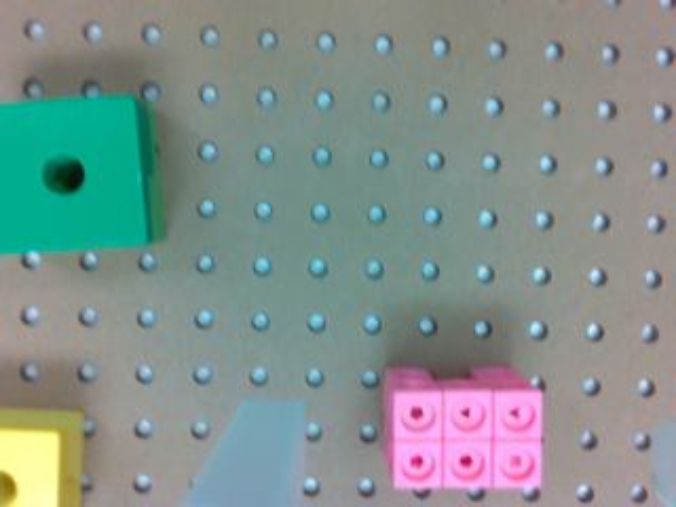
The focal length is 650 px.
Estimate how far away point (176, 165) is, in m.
0.288
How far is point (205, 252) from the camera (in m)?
0.290
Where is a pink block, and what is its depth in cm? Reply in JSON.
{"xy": [518, 459], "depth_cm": 26.1}
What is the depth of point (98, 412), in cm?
29.3
